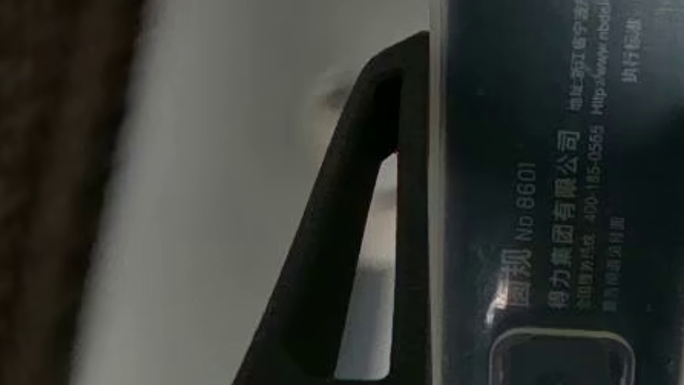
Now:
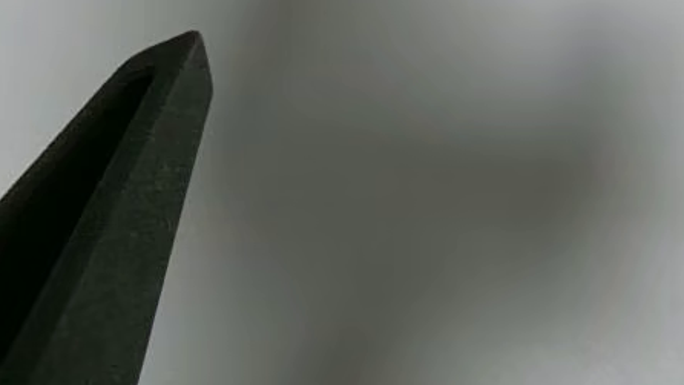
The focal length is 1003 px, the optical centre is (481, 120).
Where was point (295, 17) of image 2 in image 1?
out of view
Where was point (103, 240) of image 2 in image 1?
on the gripper
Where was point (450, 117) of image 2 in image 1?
out of view
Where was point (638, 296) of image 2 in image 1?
out of view
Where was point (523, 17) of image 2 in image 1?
out of view
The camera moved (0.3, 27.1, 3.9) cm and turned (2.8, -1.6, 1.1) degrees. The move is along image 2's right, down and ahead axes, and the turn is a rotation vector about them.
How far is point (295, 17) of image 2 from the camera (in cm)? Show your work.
Match in image 1: out of view, so can't triangulate
Depth ≈ 26.7 cm
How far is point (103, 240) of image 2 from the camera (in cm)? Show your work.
Match in image 1: it moves with the camera, so can't triangulate
Depth ≈ 9.5 cm
